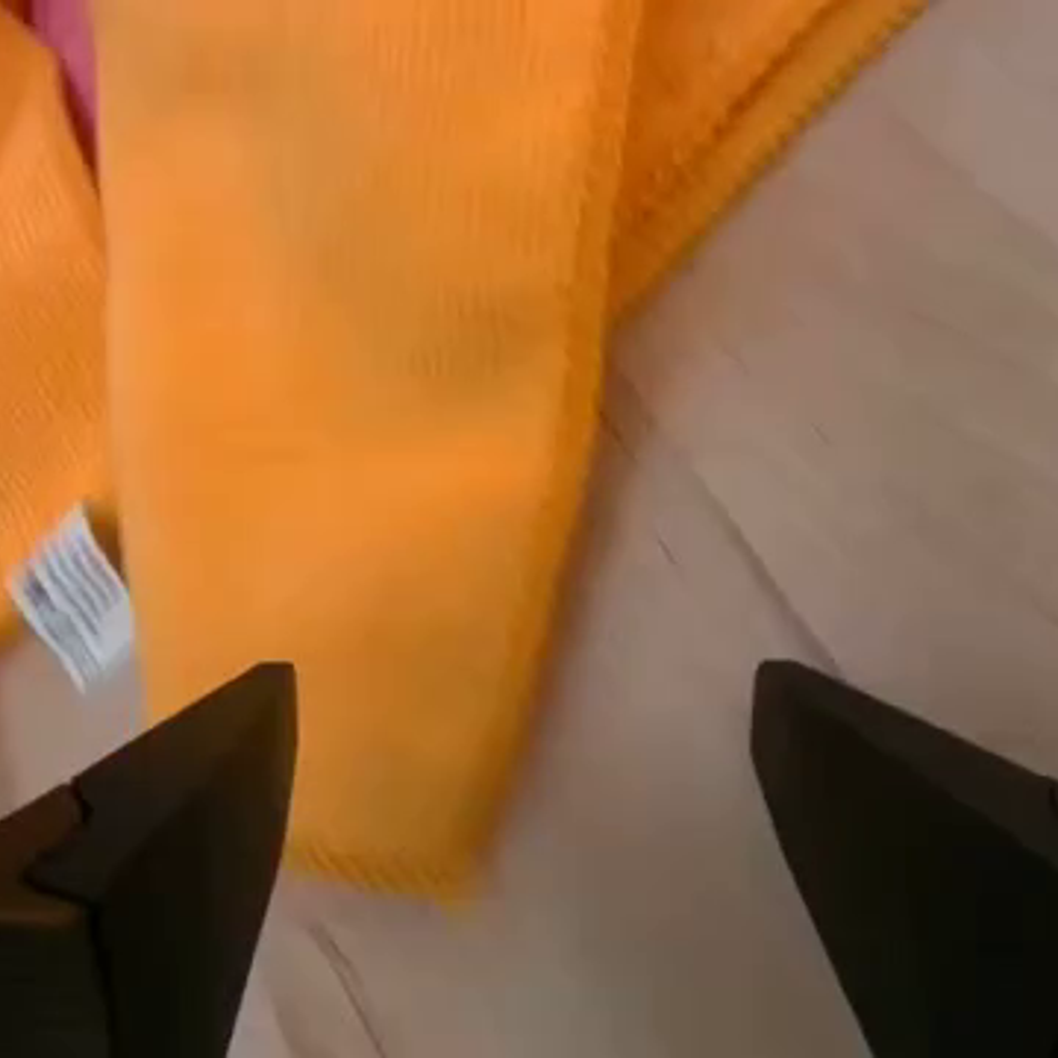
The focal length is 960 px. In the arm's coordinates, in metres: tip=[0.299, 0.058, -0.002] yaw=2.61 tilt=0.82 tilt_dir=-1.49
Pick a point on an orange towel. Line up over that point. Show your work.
Orange towel: at (395, 171)
Spot straight below the gripper: (591, 707)
Gap right in the image ≈ -0.016 m
Gap up in the image ≈ 0.070 m
Image right, in the arm's axes = (cos(yaw), sin(yaw)) = (cos(2.61), sin(2.61)) = (-0.862, 0.507)
Image up, in the arm's axes = (-sin(yaw), cos(yaw)) = (-0.507, -0.862)
Move = gap right · image right + gap up · image up = -0.016 · (-0.862, 0.507) + 0.070 · (-0.507, -0.862) = (-0.022, -0.068) m
Goal = tip + move = (0.299, 0.058) + (-0.022, -0.068) = (0.277, -0.010) m
Length of the move = √((-0.022)² + (-0.068)²) = 0.071 m
Lined up before moving (within 0.02 m)? 0.071 ≥ 0.02, so no
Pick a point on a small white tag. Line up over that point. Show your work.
Small white tag: at (69, 586)
Spot straight below the gripper: (591, 707)
Gap right in the image ≈ -0.102 m
Gap up in the image ≈ 0.027 m
Image right, in the arm's axes = (cos(yaw), sin(yaw)) = (cos(2.61), sin(2.61)) = (-0.862, 0.507)
Image up, in the arm's axes = (-sin(yaw), cos(yaw)) = (-0.507, -0.862)
Move = gap right · image right + gap up · image up = -0.102 · (-0.862, 0.507) + 0.027 · (-0.507, -0.862) = (0.074, -0.075) m
Goal = tip + move = (0.299, 0.058) + (0.074, -0.075) = (0.373, -0.017) m
Length of the move = √(0.074² + (-0.075)²) = 0.105 m
Lined up before moving (within 0.02 m)? 0.105 ≥ 0.02, so no
